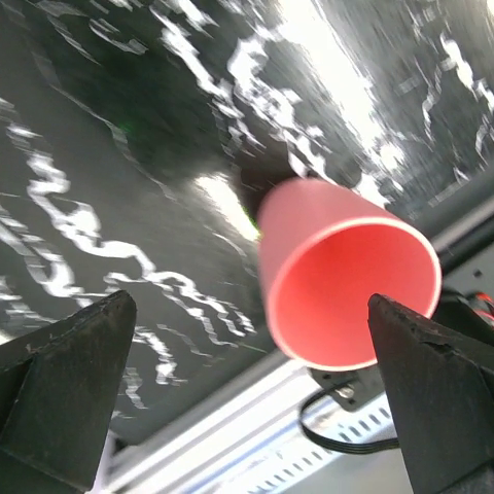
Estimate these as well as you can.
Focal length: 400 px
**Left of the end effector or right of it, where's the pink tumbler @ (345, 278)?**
The pink tumbler @ (345, 278)? right.

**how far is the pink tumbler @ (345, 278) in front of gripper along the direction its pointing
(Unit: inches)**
Still 2.3 inches.

